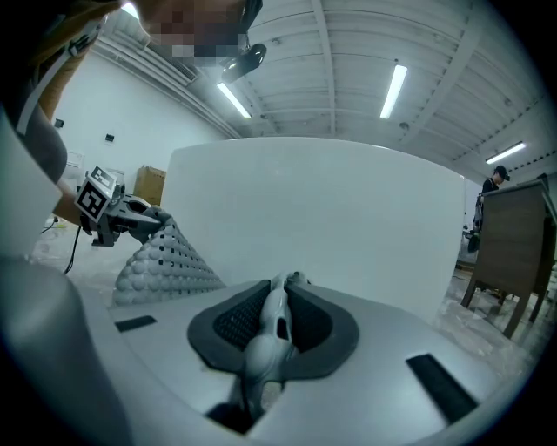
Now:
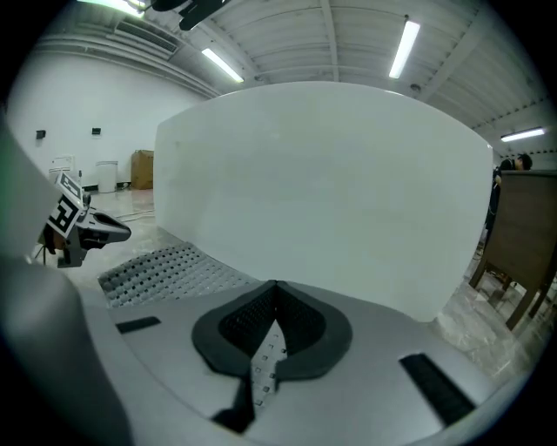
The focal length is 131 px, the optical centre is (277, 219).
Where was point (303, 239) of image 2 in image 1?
[293, 262]
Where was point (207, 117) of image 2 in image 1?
[220, 155]
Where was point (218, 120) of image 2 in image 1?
[229, 160]
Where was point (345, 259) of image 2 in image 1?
[328, 278]
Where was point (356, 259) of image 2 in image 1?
[336, 278]
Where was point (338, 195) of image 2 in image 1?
[320, 228]
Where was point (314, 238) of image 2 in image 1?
[302, 261]
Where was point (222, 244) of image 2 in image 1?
[222, 264]
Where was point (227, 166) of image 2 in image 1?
[234, 199]
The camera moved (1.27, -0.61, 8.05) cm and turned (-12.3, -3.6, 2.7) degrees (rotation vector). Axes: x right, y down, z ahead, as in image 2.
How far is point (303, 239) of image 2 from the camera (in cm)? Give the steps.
Same point in image 1: (293, 262)
Lens distortion: small
With the camera's turn undone = (293, 262) rotated by (12.3, 3.6, -2.7) degrees = (302, 232)
Parallax in y = 232 - 239 = -7 px, too small to triangulate
Depth by eye ≈ 30.3 cm
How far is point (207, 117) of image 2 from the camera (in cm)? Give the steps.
Same point in image 1: (220, 155)
Lens distortion: too large to triangulate
Depth by eye ≈ 32.0 cm
